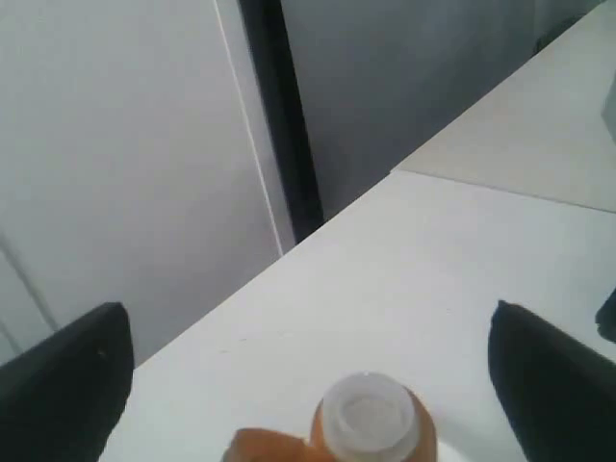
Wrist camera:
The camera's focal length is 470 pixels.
Not the pixel distance, the real one: how far is the point at (218, 111) from the point at (450, 231)? around 0.428 m
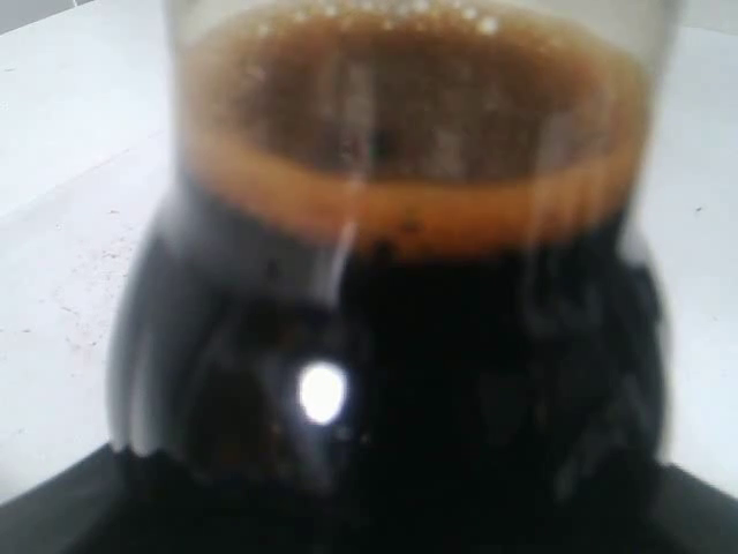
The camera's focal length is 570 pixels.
Not the pixel distance, the real one: how far is the point at (645, 304) from the point at (104, 119)? around 0.366 m
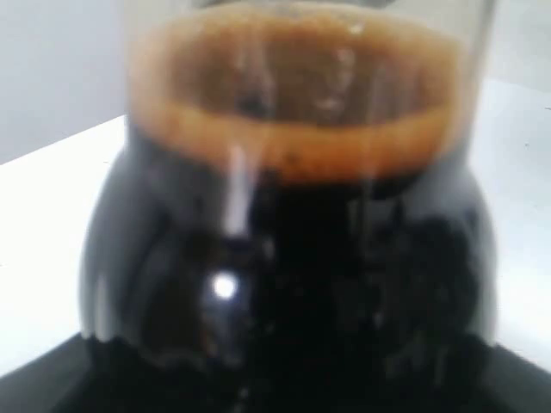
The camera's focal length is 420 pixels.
Not the pixel distance, the real one: how far is the point at (21, 135) from the point at (94, 212)? around 0.132 m
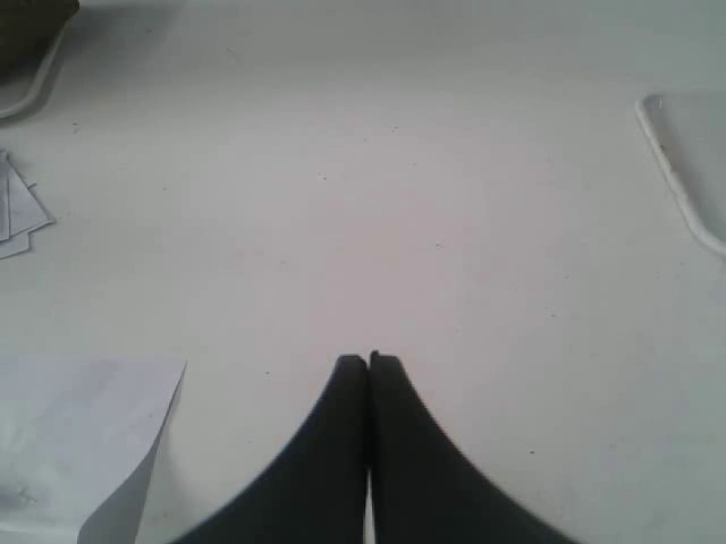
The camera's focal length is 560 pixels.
Not the pixel distance, the real one: how far is the point at (594, 331) from the point at (87, 227)? around 0.309 m
